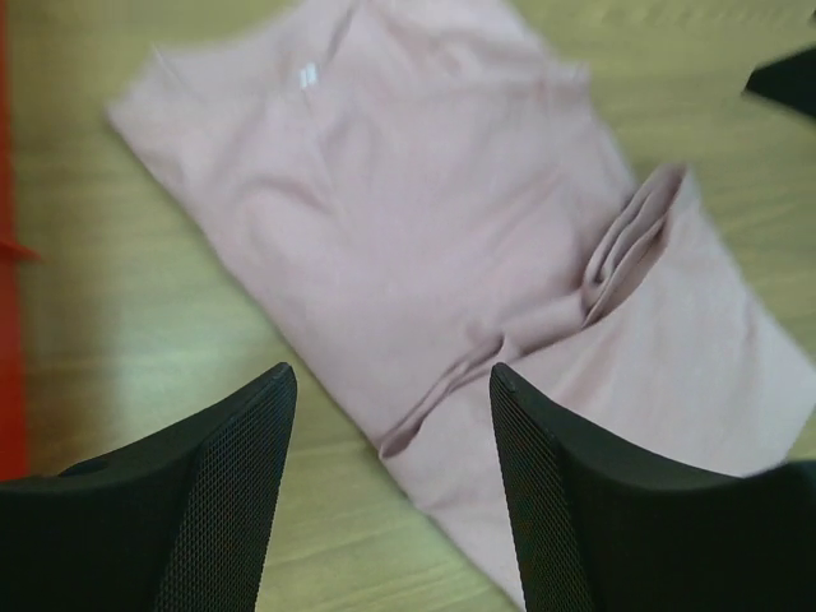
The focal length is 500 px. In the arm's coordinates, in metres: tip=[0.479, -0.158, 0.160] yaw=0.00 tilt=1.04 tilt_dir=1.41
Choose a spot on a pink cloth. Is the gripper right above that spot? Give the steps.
Pink cloth: pixel (409, 179)
Where the gripper would land: (336, 380)
Gap right in the picture ≈ 0.041 m
Gap up in the picture ≈ 0.121 m
Picture right, in the arm's axes = (cos(yaw), sin(yaw)) = (cos(0.00), sin(0.00)) = (1.000, 0.000)
Picture up, in the arm's axes = (-sin(yaw), cos(yaw)) = (0.000, 1.000)
Move = gap right × picture right + gap up × picture up = 0.041 × (1.000, 0.000) + 0.121 × (0.000, 1.000) = (0.041, 0.121) m
Goal = tip + move = (0.479, -0.158) + (0.041, 0.121) = (0.520, -0.037) m
Distance to move = √(0.041² + 0.121²) = 0.128 m
Lined up (within 0.02 m)? 0.128 ≥ 0.02, so no
